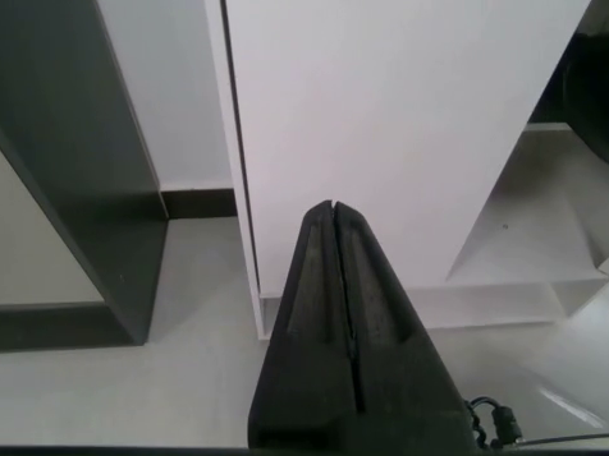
What's the depth to pixel (104, 179), in centimeters? Round it. Spell it out.
Answer:
fifty-two centimetres
Estimate depth: pixel (104, 19). Answer in centimeters. Round it. Spell it out.
Answer:
fifty-three centimetres
Depth estimate for pixel (166, 178), please. Answer in centimeters. Round it. Spell it out.
Answer:
seventy-two centimetres
